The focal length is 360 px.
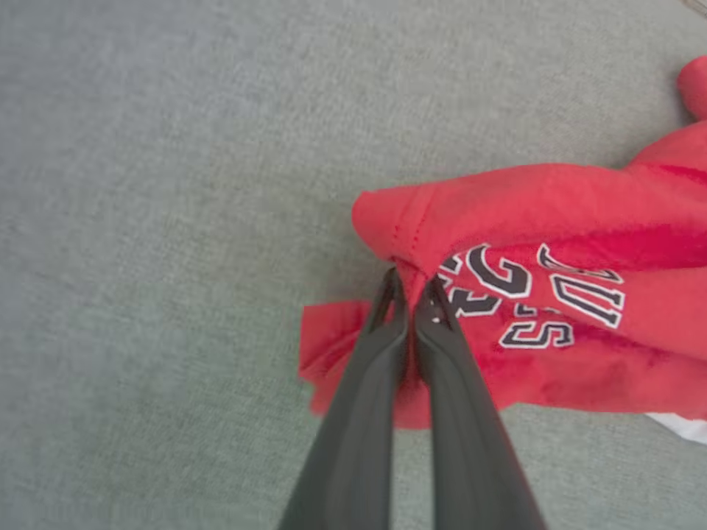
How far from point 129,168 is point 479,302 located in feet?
0.49

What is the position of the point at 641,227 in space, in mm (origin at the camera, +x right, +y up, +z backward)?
(121, 16, -137)

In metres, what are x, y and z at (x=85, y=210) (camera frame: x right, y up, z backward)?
(-0.104, 0.021, -0.151)

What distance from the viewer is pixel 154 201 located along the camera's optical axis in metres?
0.15

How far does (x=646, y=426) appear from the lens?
151 millimetres

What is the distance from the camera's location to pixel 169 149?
0.15 metres

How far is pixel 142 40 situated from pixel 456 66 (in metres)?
0.14

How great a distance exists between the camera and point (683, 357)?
144mm

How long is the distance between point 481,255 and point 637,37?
0.18 metres

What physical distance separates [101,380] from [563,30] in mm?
269

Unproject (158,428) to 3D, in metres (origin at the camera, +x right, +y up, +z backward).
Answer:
(-0.071, -0.060, -0.142)

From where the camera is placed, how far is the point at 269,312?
148 mm

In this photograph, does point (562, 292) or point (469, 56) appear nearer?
point (562, 292)

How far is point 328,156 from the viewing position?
0.15 metres

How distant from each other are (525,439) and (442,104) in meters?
0.15

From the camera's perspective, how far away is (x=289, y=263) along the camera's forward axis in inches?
5.90

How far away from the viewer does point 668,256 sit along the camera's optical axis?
0.474 feet

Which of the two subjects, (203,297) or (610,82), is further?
(610,82)

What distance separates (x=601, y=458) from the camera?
0.15 metres

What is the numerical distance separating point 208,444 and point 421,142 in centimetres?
15.0
